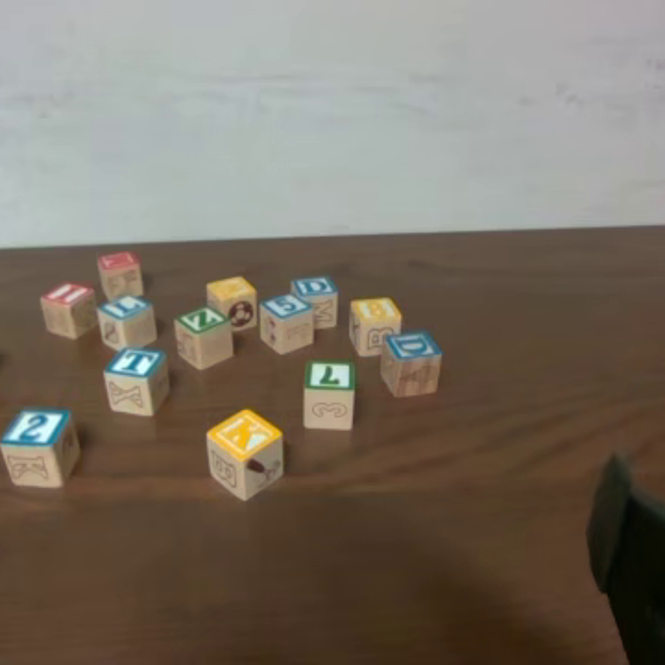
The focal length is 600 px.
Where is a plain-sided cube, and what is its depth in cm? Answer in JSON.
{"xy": [242, 440], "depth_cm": 31.3}
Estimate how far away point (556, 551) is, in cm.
29.0
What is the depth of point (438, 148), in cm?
58.9
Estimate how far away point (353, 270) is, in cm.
55.6
